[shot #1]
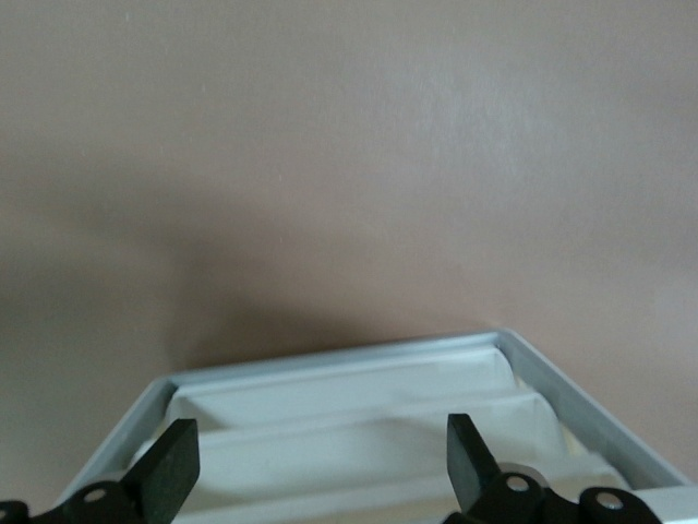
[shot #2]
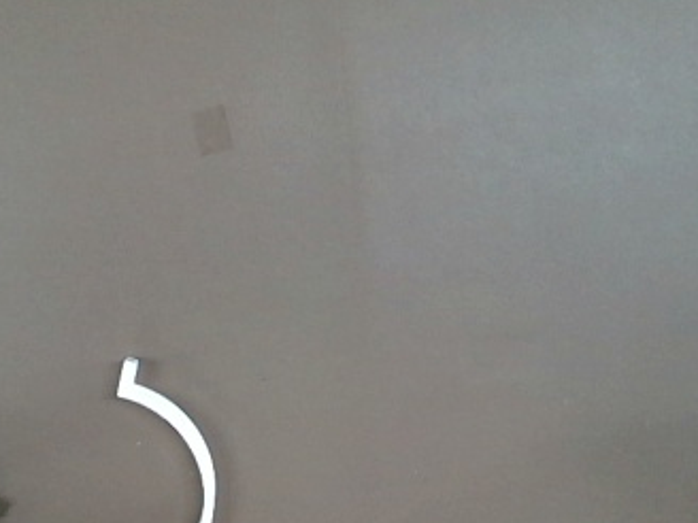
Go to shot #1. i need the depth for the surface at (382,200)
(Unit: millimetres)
312
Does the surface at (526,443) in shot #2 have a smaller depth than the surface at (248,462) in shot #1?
no
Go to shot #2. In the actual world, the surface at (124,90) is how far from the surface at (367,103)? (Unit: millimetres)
164
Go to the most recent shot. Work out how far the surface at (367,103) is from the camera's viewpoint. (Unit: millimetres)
581
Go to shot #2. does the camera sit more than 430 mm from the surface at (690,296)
yes
